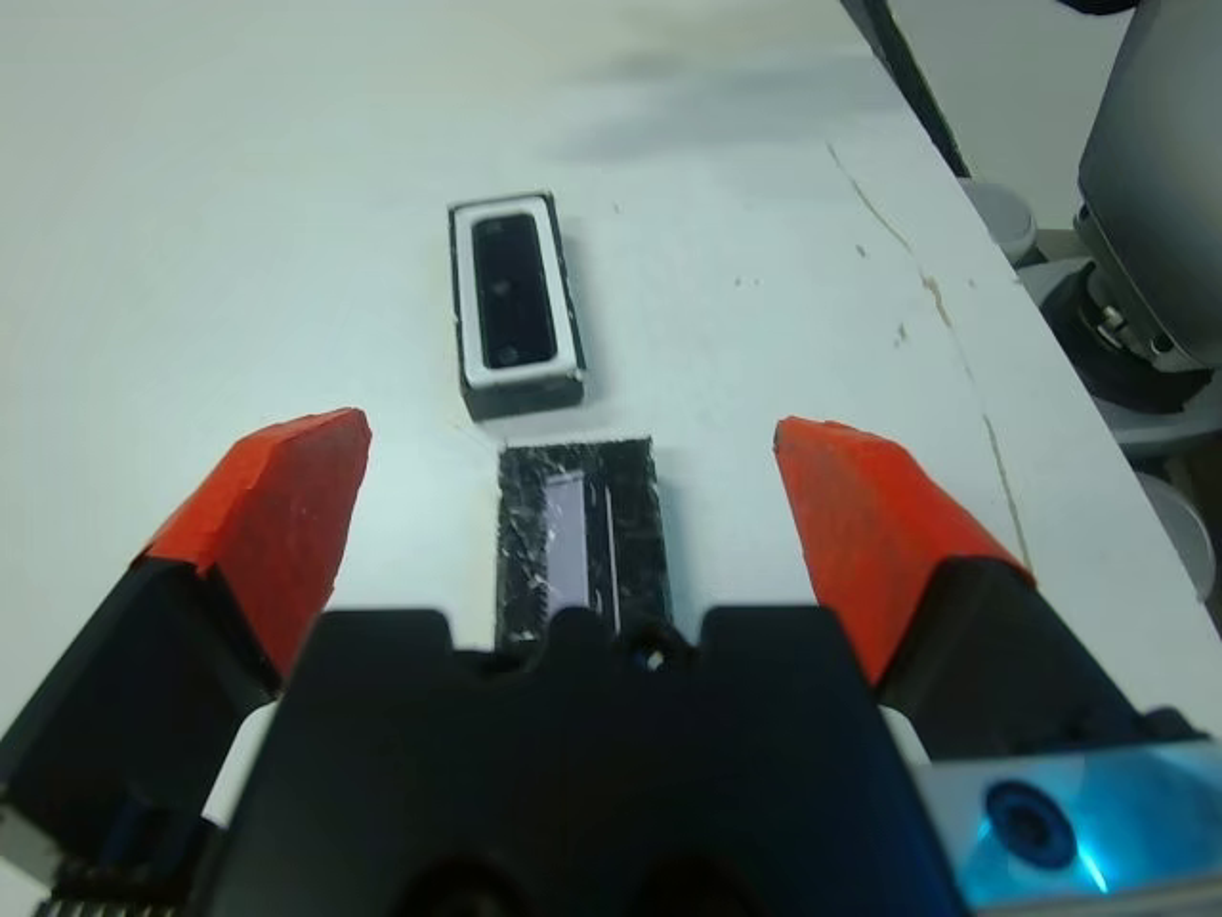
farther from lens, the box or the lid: The box.
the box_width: 5.0 centimeters.
